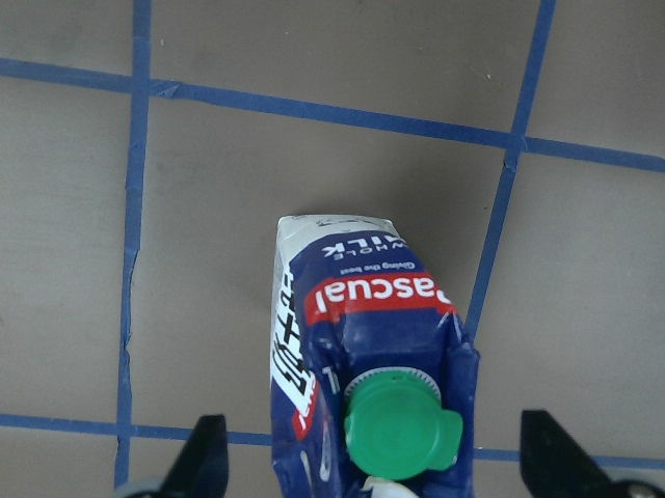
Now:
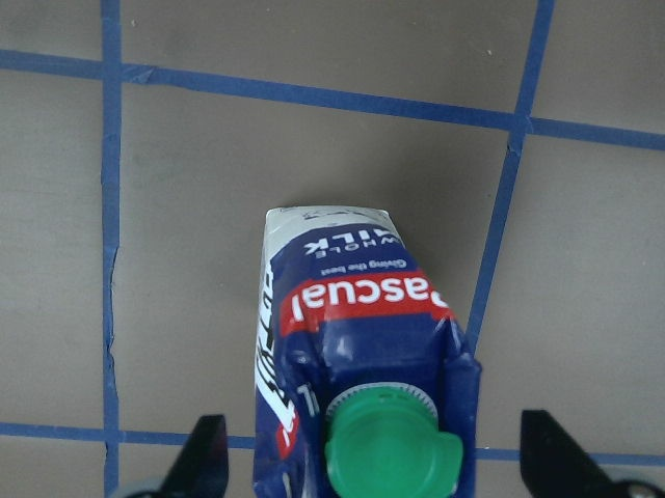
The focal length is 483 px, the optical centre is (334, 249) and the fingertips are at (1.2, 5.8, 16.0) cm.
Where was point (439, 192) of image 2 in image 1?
[439, 204]
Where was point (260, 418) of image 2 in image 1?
[276, 406]
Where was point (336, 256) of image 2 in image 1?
[352, 258]
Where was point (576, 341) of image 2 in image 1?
[566, 347]
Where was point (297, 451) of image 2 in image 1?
[314, 432]
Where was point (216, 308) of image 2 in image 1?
[229, 309]
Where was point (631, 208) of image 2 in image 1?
[617, 222]
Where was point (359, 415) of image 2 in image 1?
[374, 393]
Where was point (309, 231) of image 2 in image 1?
[325, 237]
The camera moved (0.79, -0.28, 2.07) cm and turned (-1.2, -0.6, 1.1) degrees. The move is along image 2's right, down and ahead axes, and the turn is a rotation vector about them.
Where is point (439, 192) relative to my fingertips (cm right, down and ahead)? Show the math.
In image 1: (439, 204)
Lens distortion: small
With the camera's turn undone = (439, 204) rotated by (1.2, 0.6, -1.1) degrees = (444, 192)
Disparity in x = 444 − 439 = 5 px, too small to triangulate
Depth by eye ≈ 30.1 cm
Right of the camera = (x − centre x) × depth / focal length = (439 − 334) × 30.1 / 483 = 6.5 cm
Down from the camera = (y − centre y) × depth / focal length = (192 − 249) × 30.1 / 483 = -3.6 cm
Offset = (right, down, depth) − fingertips = (6.5, -3.6, 30.1) − (1.2, 5.8, 16.0) = (5.3, -9.4, 14.1) cm
Would closing now pinch that exact spot? no
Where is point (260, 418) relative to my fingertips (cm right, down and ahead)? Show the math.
In image 1: (276, 406)
Lens distortion: small
With the camera's turn undone = (276, 406) rotated by (1.2, 0.6, -1.1) degrees = (284, 396)
Disparity in x = 284 − 260 = 24 px
Pixels from centre = 284 − 334 = -50 px
Depth = (focal length × move right − pixels from centre × move ahead) / disparity = (483 × 0.79 − (-50) × 2.07) / 24 = (381.57 − (-103.5)) / 24 = 485.07 / 24 = 20.2 cm
Right of the camera = (x − centre x) × depth / focal length = (260 − 334) × 20.2 / 483 = -3.1 cm
Down from the camera = (y − centre y) × depth / focal length = (418 − 249) × 20.2 / 483 = 7.1 cm
Offset = (right, down, depth) − fingertips = (-3.1, 7.1, 20.2) − (1.2, 5.8, 16.0) = (-4.3, 1.3, 4.2) cm
Would closing now pinch that exact spot? no
